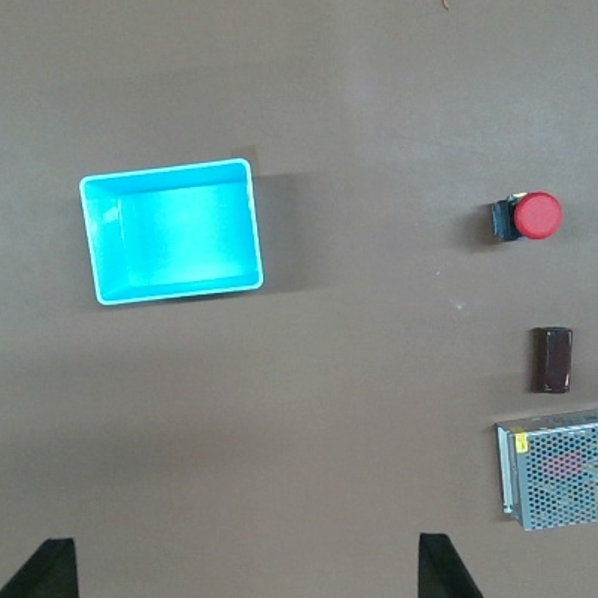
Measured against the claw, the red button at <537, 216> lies right.
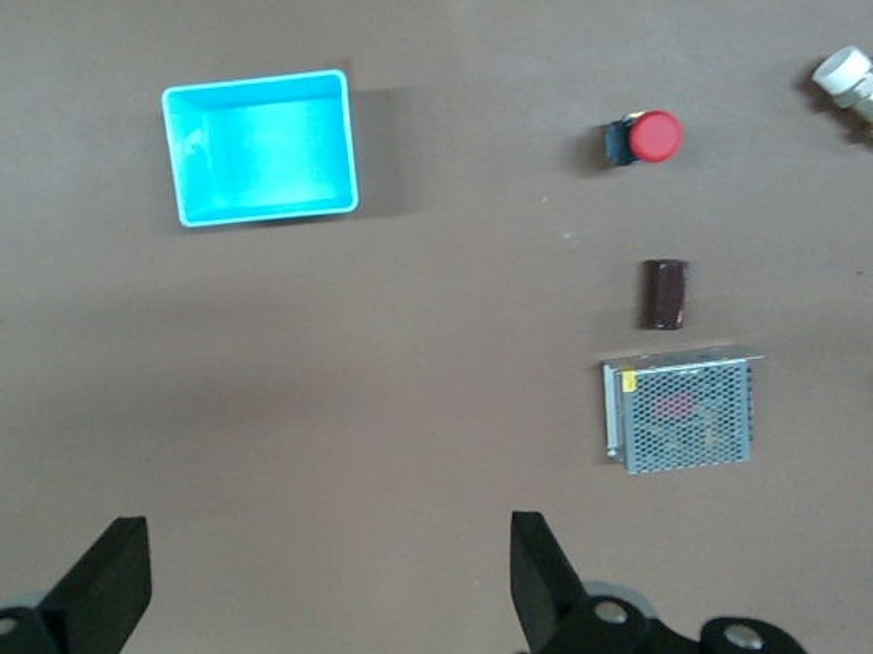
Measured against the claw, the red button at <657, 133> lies right.
